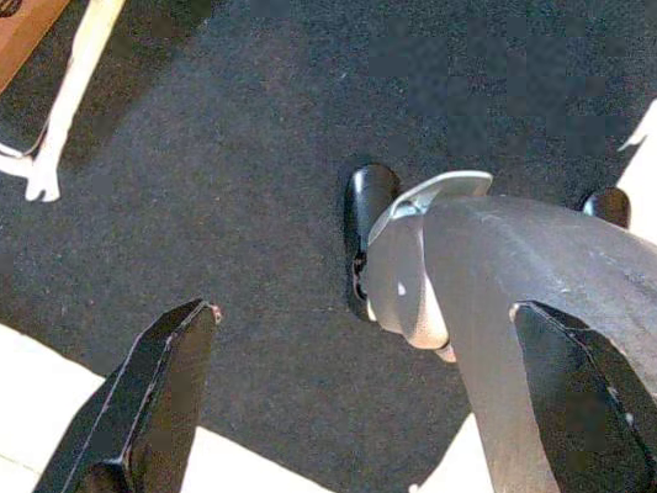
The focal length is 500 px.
How far is point [619, 445] to point [43, 380] in mm? A rough figure will do. Digits only. 725
distance from camera to point [342, 306] in mm? A rough figure will do. Digits only. 626
When you look at this photo, can you tell me which of the two, point [619, 445] or point [223, 429], is positioned farther away from the camera that took it? point [223, 429]
By what amount is point [411, 446] deeper than point [160, 424] in mm? A rough figure will do. Digits only. 582
Point [337, 466] is how far from the camera in mm? A rough figure will do. Digits only. 667
Depth to point [43, 380], please. Answer in mm. A rough figure will do. Digits only. 651
Distance from point [223, 429] to point [337, 466] in mm? A rough figure will do. Digits only. 159
I want to know how far point [342, 306] is from point [160, 424]. Answer in mm. A rough figure will do. Digits only. 552
